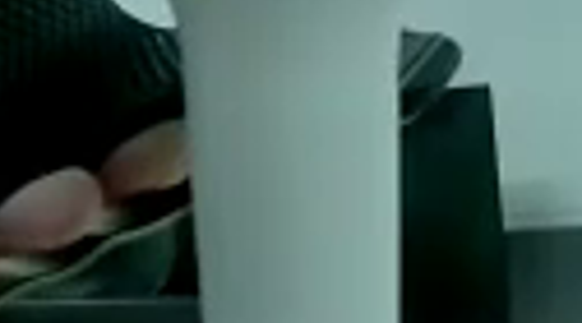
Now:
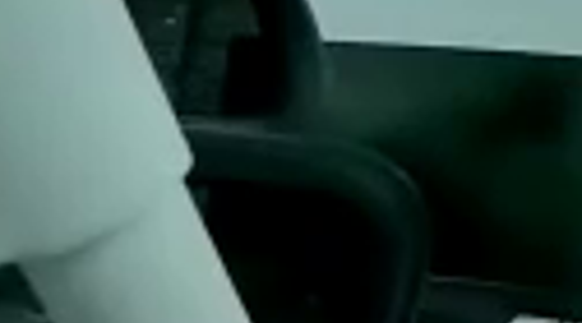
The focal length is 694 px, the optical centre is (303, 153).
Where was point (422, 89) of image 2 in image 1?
hidden
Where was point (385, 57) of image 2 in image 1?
hidden
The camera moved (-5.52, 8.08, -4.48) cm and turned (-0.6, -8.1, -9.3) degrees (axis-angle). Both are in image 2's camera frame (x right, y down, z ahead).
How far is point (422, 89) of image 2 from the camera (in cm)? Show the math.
In image 1: hidden, so can't triangulate
Depth ≈ 104.3 cm
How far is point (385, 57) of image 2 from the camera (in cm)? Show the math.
In image 1: hidden, so can't triangulate
Depth ≈ 106.3 cm
